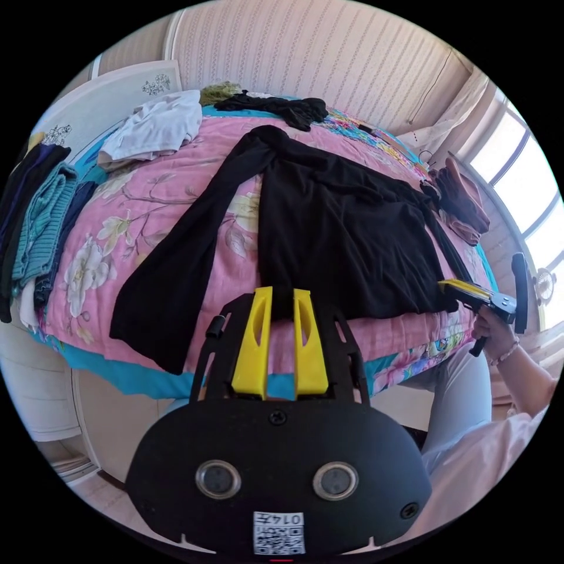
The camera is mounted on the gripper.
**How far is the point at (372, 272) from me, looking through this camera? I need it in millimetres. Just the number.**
225

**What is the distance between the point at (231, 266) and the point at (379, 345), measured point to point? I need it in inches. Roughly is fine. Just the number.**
9

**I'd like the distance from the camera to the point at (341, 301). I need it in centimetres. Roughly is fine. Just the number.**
19

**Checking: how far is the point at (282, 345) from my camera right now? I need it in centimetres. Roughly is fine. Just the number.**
18

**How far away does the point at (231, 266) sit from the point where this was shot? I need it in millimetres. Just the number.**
192

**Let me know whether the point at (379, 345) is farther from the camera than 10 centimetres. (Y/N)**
Y

